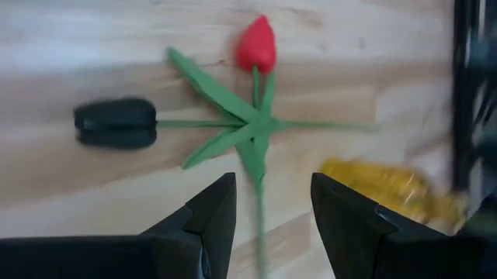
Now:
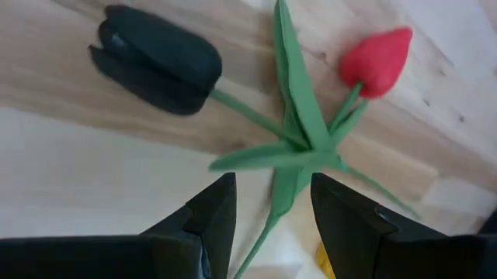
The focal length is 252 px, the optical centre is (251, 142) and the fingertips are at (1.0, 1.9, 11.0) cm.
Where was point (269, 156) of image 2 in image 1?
[218, 141]
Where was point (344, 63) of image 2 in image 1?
[238, 59]
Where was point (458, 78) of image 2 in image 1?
[334, 19]
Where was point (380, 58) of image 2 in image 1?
[252, 44]
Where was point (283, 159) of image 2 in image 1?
[229, 138]
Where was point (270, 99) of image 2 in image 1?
[204, 108]
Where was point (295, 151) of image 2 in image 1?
[236, 129]
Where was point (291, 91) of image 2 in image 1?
[210, 97]
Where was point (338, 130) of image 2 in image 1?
[263, 103]
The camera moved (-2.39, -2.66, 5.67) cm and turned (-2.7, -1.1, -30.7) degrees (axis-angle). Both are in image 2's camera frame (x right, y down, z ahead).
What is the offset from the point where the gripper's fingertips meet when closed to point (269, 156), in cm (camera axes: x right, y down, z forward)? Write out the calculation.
Match in image 1: (218, 141)
Lens distortion: small
Without the rotation = (218, 141) rotated by (2.7, 1.1, 30.7) degrees = (231, 114)
Shift in y = 114 - 156 = -42 px
Pixels from centre = 114 - 142 = -28 px
Depth = (focal length · move down - pixels from centre · move ahead) / shift = (252 · (-2.66) - (-28) · 5.67) / (-42) = (-670.32 - (-158.76)) / (-42) = -511.56 / (-42) = 12.2 cm
Right of the camera = (x - centre x) · depth / focal length = (269 - 251) · 12.2 / 252 = 0.9 cm
Down from the camera = (y - centre y) · depth / focal length = (156 - 142) · 12.2 / 252 = 0.7 cm
From the fingertips = (right, down, depth) - fingertips = (0.9, 0.7, 12.2) - (1.0, 1.9, 11.0) = (-0.1, -1.2, 1.2) cm
Is that point where the fingertips would close? no
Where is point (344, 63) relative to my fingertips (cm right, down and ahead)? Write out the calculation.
Match in image 1: (238, 59)
Lens distortion: small
Without the rotation = (238, 59) rotated by (2.7, 1.1, 30.7) degrees = (291, 52)
Shift in x = 291 - 344 = -53 px
Pixels from centre = 291 - 251 = 40 px
Depth = (focal length · move right - pixels from centre · move ahead) / shift = (252 · (-2.39) - 40 · 5.67) / (-53) = (-602.28 - 226.8) / (-53) = -829.08 / (-53) = 15.6 cm
Right of the camera = (x - centre x) · depth / focal length = (344 - 251) · 15.6 / 252 = 5.8 cm
Down from the camera = (y - centre y) · depth / focal length = (63 - 142) · 15.6 / 252 = -4.9 cm
From the fingertips = (right, down, depth) - fingertips = (5.8, -4.9, 15.6) - (1.0, 1.9, 11.0) = (4.8, -6.8, 4.6) cm
Is that point where the fingertips would close? no
